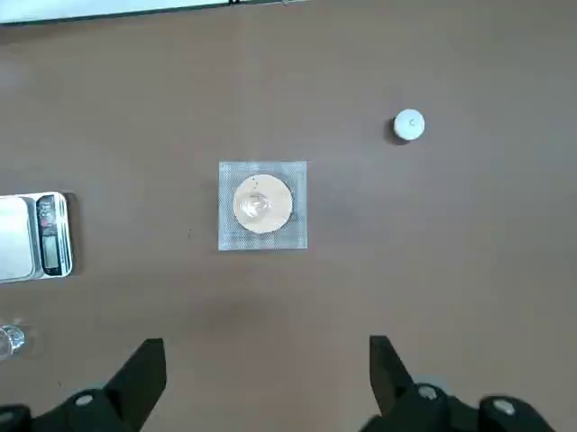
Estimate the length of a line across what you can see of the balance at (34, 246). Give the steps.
True span ≈ 14.5 cm
Edges: (29, 194), (37, 278)
Apparent span = √((37 − 29)² + (278 − 194)²) = 84 px
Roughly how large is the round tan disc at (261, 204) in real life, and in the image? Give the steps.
True span ≈ 8.1 cm
Edges: (233, 204), (291, 204)
Apparent span = 291 − 233 = 58 px
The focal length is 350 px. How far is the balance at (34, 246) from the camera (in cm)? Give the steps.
Depth = focal length × true span ÷ apparent span = 350 × 14.5 ÷ 84 = 60.4 cm
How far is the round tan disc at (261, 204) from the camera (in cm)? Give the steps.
Depth = focal length × true span ÷ apparent span = 350 × 8.1 ÷ 58 = 48.9 cm
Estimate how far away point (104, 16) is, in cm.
62.0
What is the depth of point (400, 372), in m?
0.111
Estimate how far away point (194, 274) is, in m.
0.620
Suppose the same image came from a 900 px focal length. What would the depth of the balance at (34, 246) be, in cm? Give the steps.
Depth = focal length × true span ÷ apparent span = 900 × 14.5 ÷ 84 = 155.4 cm
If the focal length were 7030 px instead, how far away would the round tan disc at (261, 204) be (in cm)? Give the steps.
Depth = focal length × true span ÷ apparent span = 7030 × 8.1 ÷ 58 = 981.8 cm
